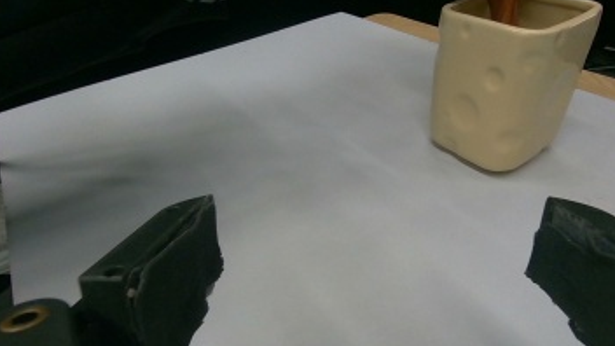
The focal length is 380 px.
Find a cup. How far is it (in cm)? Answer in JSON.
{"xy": [511, 83], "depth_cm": 24.1}
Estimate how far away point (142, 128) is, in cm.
38.8
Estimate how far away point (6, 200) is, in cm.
31.5
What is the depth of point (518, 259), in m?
0.232
